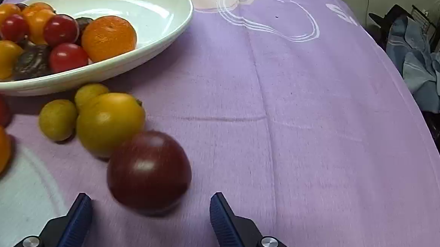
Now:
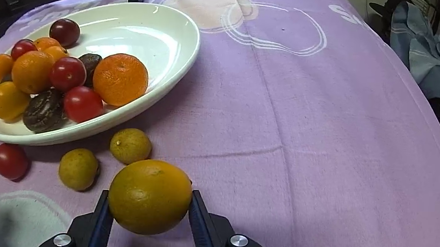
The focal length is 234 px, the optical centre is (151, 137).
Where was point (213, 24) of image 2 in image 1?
[208, 5]
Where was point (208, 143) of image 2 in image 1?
[191, 106]
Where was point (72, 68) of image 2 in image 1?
[66, 26]
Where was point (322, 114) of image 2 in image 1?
[308, 93]
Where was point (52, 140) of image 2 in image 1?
[35, 89]
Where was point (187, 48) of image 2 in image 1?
[178, 19]
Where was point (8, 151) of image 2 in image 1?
out of view
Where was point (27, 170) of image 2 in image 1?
[8, 122]
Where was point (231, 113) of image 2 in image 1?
[217, 82]
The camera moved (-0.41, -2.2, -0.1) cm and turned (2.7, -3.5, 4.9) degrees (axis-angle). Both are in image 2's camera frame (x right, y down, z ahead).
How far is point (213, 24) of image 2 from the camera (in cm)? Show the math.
In image 1: (208, 5)
Lens distortion: too large to triangulate
Depth by eye ≈ 27.0 cm
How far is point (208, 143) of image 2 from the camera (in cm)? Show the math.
In image 1: (191, 106)
Lens distortion: small
With the camera's turn undone = (191, 106) rotated by (-2.7, 3.5, -4.9) degrees = (203, 113)
Disparity in y = 113 − 143 = -30 px
Pixels from centre = 113 − 137 = -24 px
Depth = (focal length × move down − pixels from centre × move ahead) / disparity = (234 × (-2.2) − (-24) × (-0.1)) / (-30) = (-514.8 − 2.4) / (-30) = -517.2 / (-30) = 17.2 cm
